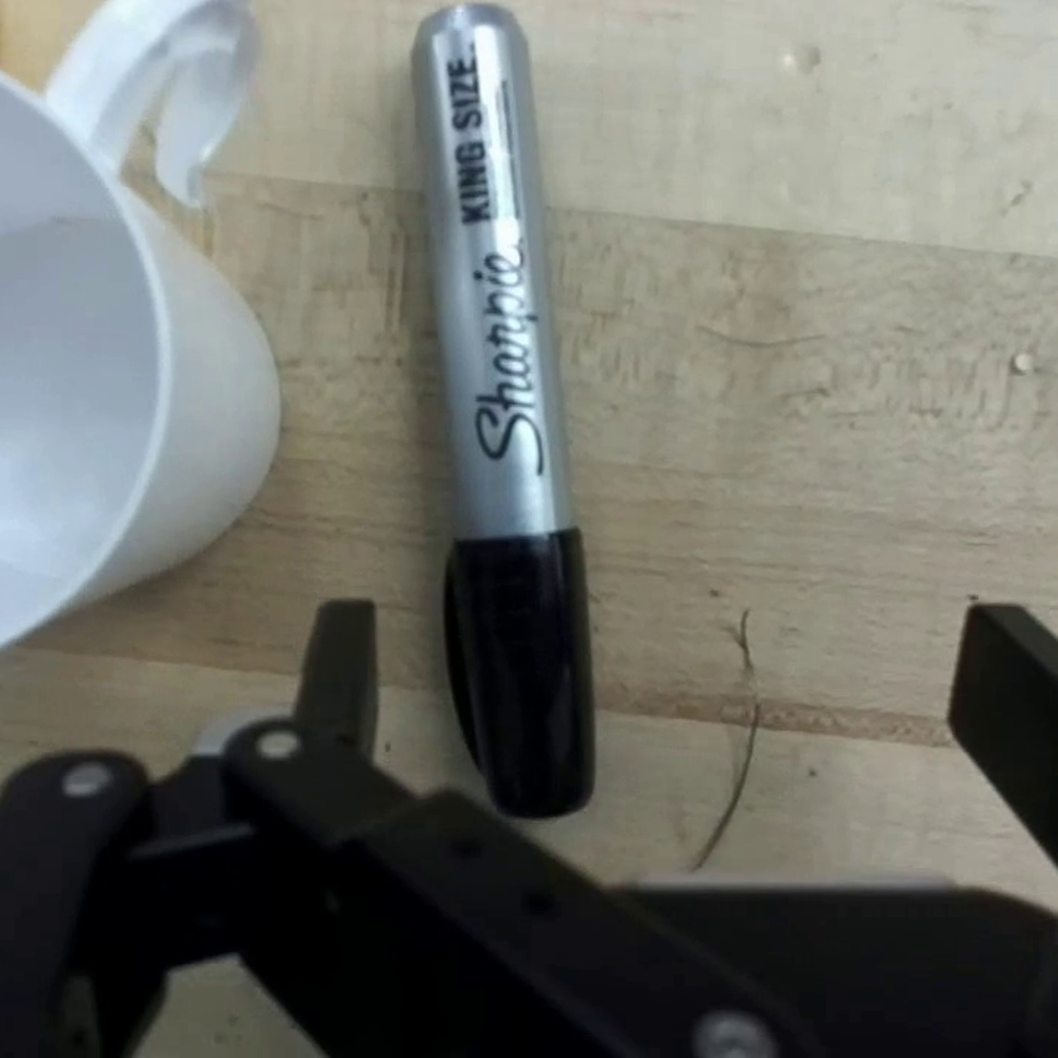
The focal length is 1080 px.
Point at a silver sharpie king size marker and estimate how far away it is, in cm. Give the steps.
Pixel: (516, 626)
Edges: (448, 414), (562, 406)
Size in pixels = √((562 - 448)² + (414 - 406)²) = 114 px
Real size ≈ 1.9 cm
Depth = focal length × real size / size in pixels = 1080 × 1.9 / 114 = 18.0 cm
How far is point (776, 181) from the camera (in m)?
0.198
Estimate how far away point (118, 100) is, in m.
0.128
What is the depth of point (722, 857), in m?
0.205
